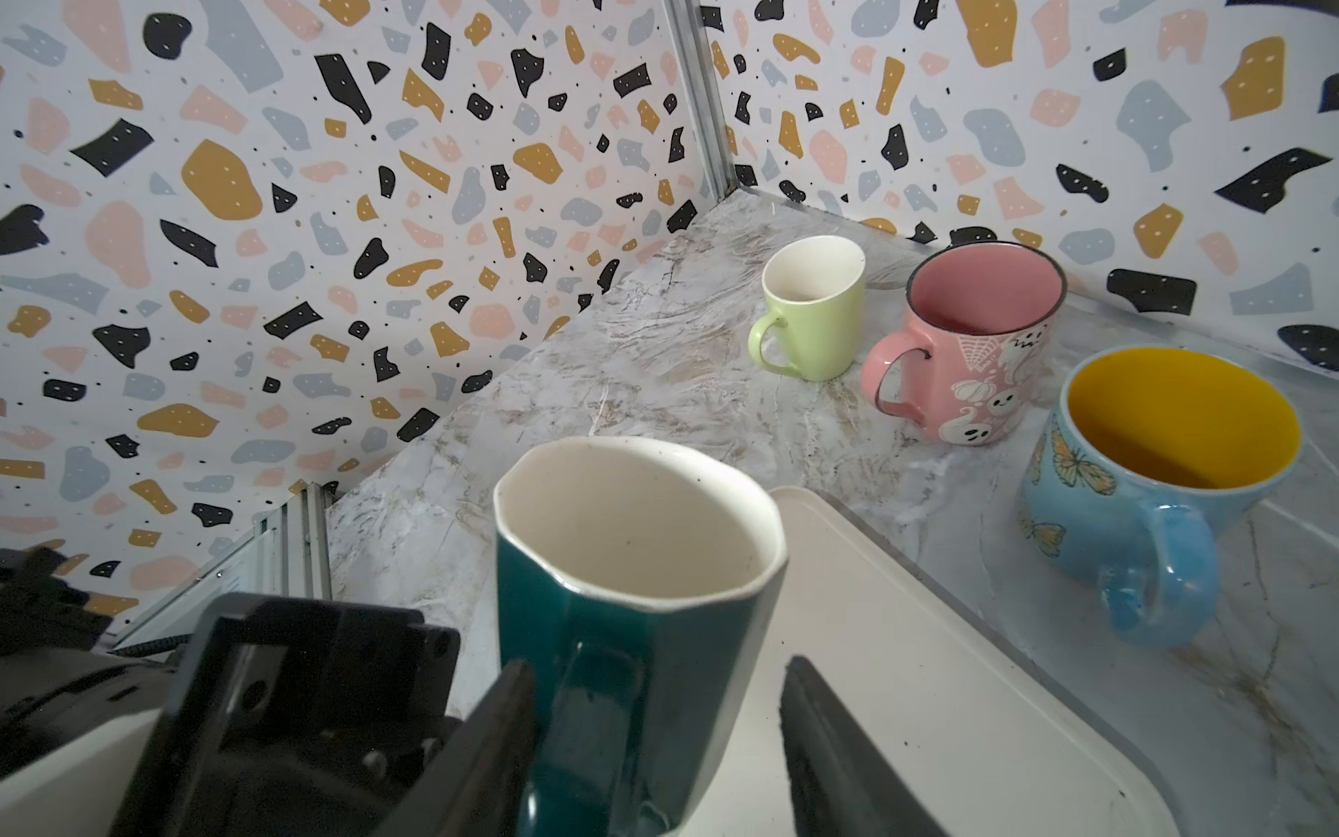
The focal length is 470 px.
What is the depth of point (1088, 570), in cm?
27.8
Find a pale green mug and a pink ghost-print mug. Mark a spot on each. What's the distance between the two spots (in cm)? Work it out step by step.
Pale green mug: pixel (816, 268), depth ≈ 42.3 cm
Pink ghost-print mug: pixel (987, 289), depth ≈ 33.5 cm
Gap in the image plane ≈ 10.1 cm
Depth gap = 42.3 − 33.5 = 8.8 cm
Distance = √(gap in the image plane² + depth gap²) = √(10.1² + 8.8²) = 13.4 cm
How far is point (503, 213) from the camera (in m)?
0.613
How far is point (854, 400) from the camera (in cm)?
42.5
